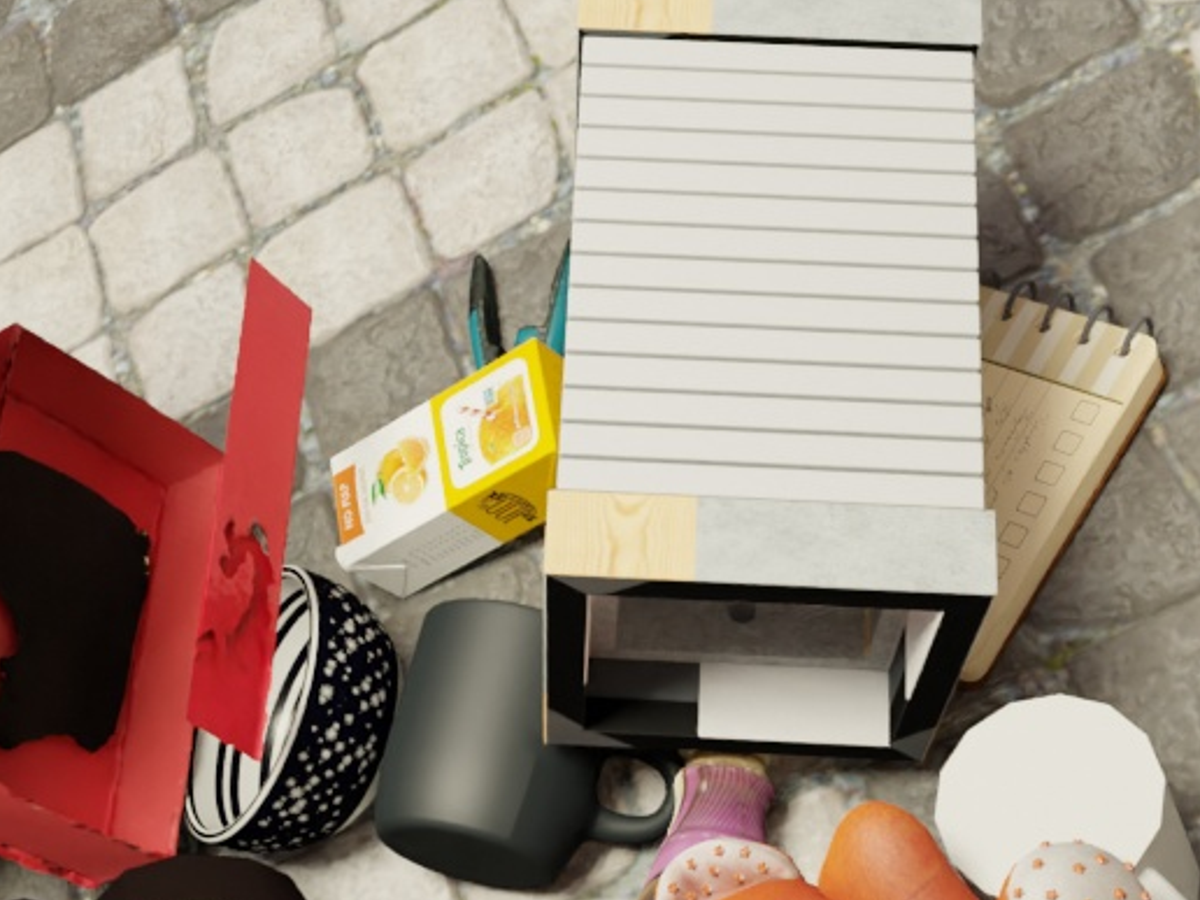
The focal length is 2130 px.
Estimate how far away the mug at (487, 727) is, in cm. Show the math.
Edges: (373, 795), (673, 795)
Actual span ≈ 12.0 cm
Span in pixels = 673 − 373 = 300 px
Depth = focal length × actual span ÷ span in pixels = 2130 × 12.0 ÷ 300 = 85.2 cm
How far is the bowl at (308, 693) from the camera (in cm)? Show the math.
Edges: (348, 588), (206, 847)
Actual span ≈ 12.4 cm
Span in pixels = √((348 − 206)² + (847 − 588)²) = 295 px
Depth = focal length × actual span ÷ span in pixels = 2130 × 12.4 ÷ 295 = 89.5 cm
